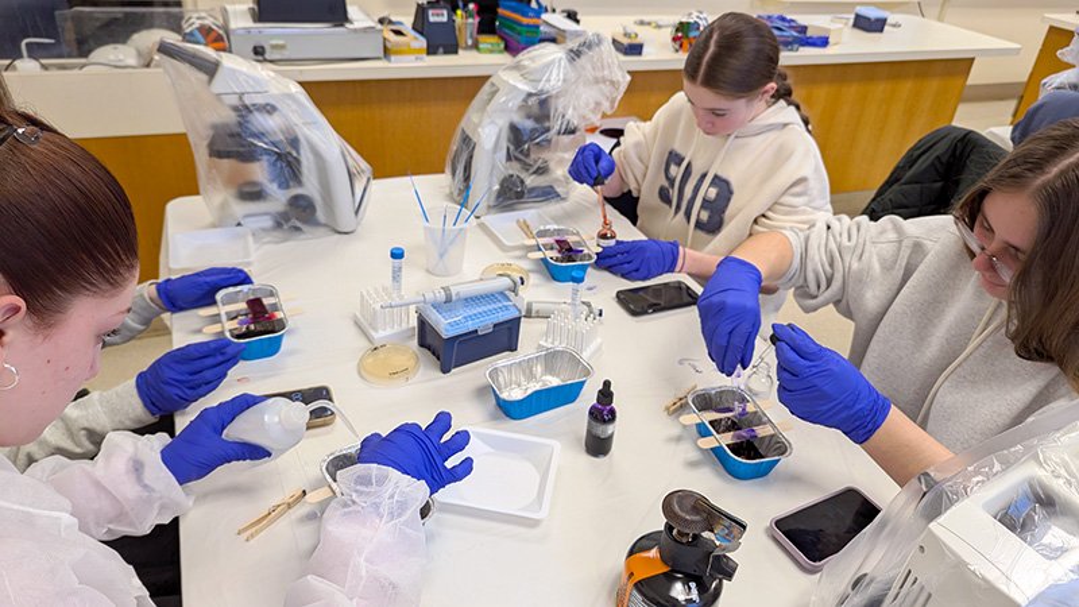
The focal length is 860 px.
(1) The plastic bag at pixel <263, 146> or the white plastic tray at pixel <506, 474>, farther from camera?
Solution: The plastic bag.
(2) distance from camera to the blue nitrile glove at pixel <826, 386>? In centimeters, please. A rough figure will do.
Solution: About 104 cm.
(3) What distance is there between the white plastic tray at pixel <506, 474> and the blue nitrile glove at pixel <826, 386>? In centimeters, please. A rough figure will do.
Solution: About 40 cm.
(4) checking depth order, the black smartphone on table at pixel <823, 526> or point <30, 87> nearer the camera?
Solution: The black smartphone on table at pixel <823, 526>.
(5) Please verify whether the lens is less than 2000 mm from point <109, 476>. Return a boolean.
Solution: True
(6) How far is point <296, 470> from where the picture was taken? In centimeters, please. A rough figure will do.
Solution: About 99 cm.
